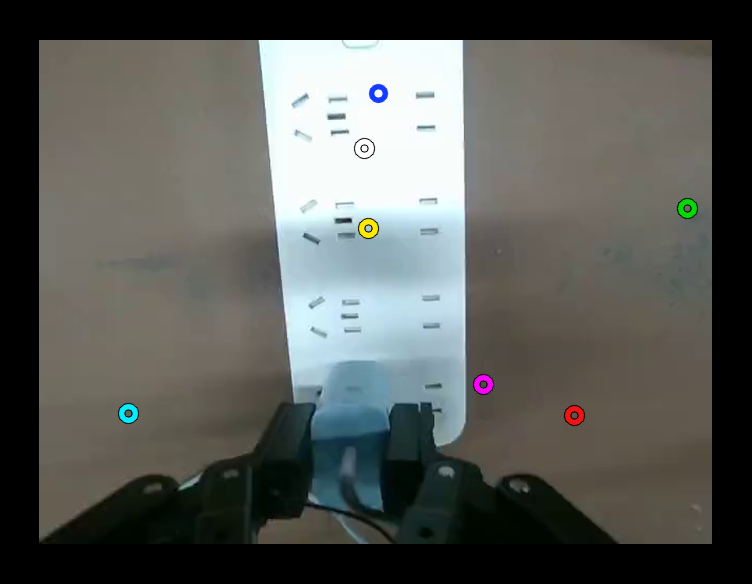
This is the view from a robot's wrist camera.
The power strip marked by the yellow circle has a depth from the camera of 16.9 cm.
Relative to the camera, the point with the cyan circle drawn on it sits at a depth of 20.9 cm.
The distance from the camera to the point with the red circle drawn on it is 21.5 cm.
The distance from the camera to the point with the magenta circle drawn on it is 21.0 cm.
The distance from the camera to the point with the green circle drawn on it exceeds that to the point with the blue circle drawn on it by 3.5 cm.
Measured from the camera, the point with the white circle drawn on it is 16.2 cm away.
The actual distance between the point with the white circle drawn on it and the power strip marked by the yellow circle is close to 3.2 cm.
